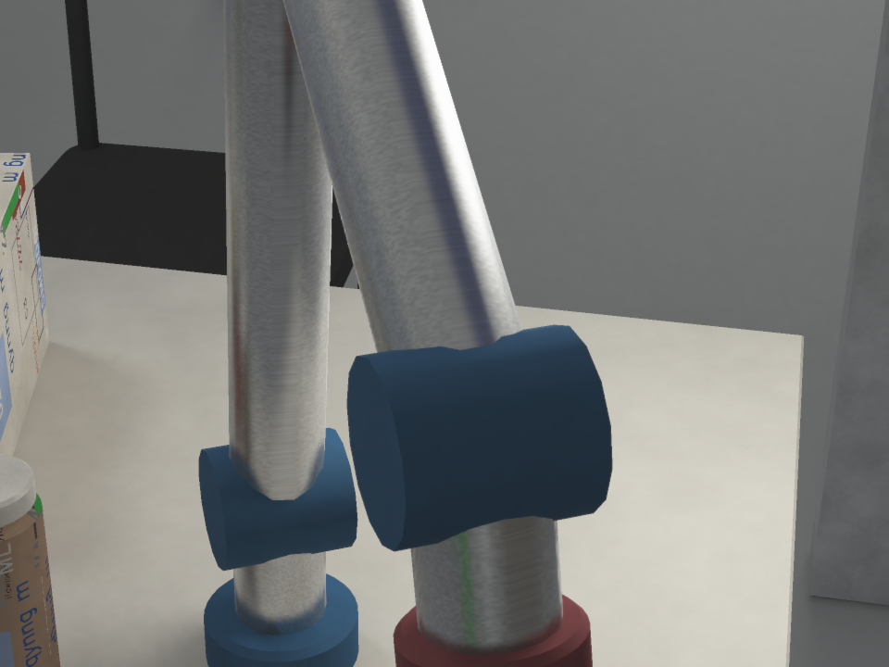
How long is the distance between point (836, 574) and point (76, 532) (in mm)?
1388

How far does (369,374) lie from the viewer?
1.970ft

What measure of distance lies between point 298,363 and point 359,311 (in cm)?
50.4

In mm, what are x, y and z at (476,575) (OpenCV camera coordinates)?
(11, 81, 608)

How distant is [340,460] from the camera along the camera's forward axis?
0.977 meters

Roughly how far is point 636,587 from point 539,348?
20.90 inches

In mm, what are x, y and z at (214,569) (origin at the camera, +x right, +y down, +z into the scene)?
(-142, 145, 1119)

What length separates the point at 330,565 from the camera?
1.124 m

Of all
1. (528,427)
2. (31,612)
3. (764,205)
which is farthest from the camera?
(764,205)

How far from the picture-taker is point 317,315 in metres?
0.900

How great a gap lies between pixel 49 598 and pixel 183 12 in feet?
11.330

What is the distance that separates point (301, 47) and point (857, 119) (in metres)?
3.227

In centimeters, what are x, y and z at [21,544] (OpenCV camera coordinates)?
(-21.7, 10.8, 93.1)

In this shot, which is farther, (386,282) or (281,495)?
(281,495)

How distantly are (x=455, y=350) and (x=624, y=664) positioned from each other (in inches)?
19.19

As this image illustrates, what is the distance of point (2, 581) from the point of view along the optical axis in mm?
933

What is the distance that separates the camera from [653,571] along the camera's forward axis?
1.124m

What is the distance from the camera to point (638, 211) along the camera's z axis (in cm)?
335.2

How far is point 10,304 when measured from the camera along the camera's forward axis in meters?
1.220

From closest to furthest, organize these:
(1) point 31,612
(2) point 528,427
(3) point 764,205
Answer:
(2) point 528,427, (1) point 31,612, (3) point 764,205

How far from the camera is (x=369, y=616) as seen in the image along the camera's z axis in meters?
1.080

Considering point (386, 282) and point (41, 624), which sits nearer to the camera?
point (386, 282)
